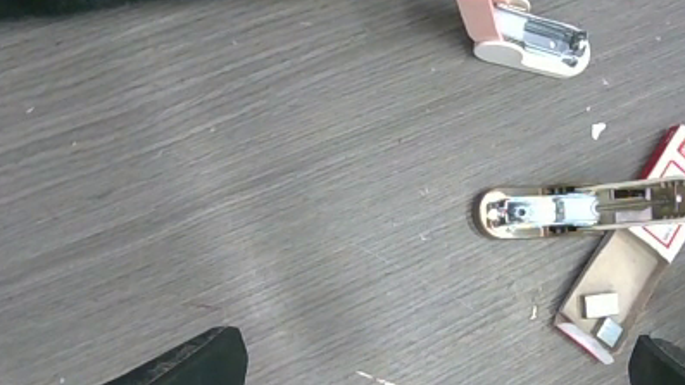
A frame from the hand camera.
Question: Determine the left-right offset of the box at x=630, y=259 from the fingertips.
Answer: right by 10.4 centimetres

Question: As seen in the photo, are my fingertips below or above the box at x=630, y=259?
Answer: below

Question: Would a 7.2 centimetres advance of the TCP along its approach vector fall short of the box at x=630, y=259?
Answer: yes

